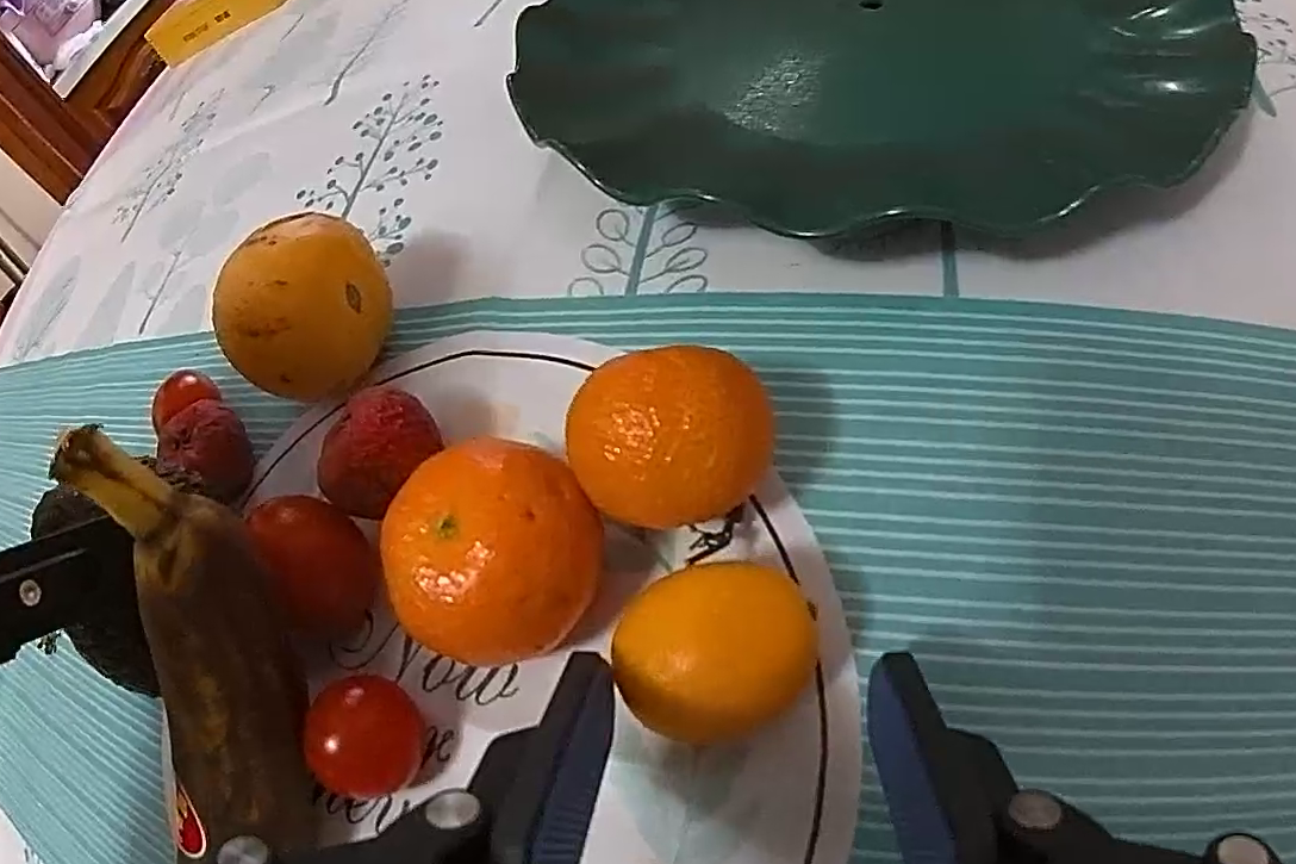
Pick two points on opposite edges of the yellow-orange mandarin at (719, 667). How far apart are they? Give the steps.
Actual size ≈ 3.1 cm
Edge pixels: (699, 565), (734, 741)
Size in pixels = sqrt((734 - 699)^2 + (741 - 565)^2) = 179 px
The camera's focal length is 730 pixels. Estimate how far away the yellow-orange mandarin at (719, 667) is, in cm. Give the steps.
Depth = focal length * actual size / size in pixels = 730 * 3.1 / 179 = 12.6 cm
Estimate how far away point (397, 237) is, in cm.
21.8
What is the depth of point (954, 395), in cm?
15.5
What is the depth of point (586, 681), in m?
0.109
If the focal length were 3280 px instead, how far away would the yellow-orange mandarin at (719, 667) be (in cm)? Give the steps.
Depth = focal length * actual size / size in pixels = 3280 * 3.1 / 179 = 56.8 cm
